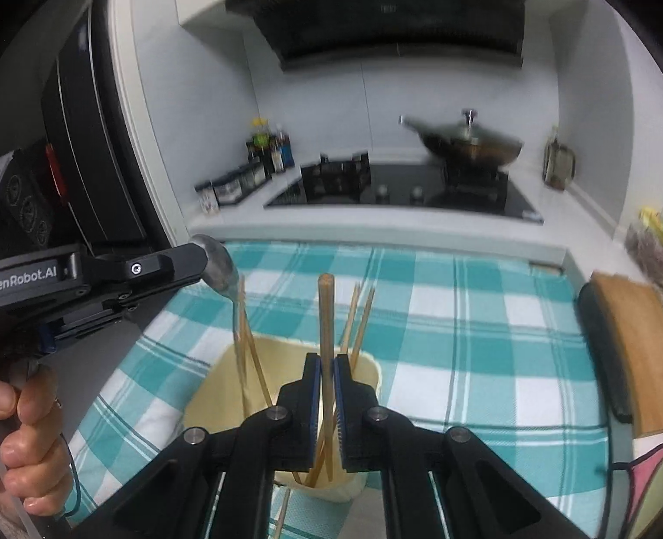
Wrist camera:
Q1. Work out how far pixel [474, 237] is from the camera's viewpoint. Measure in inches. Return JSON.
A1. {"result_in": 19.0}

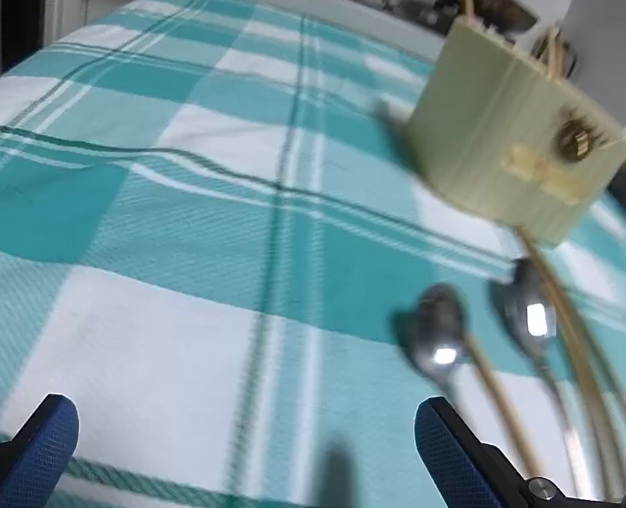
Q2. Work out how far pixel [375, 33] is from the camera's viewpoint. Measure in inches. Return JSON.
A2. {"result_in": 25.2}

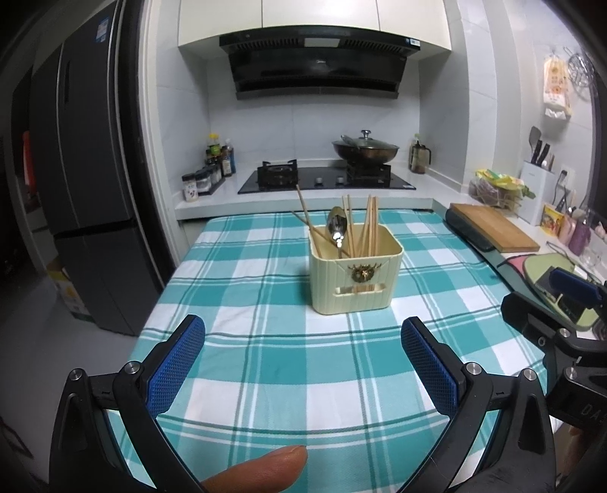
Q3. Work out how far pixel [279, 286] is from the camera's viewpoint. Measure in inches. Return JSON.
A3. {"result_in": 19.6}

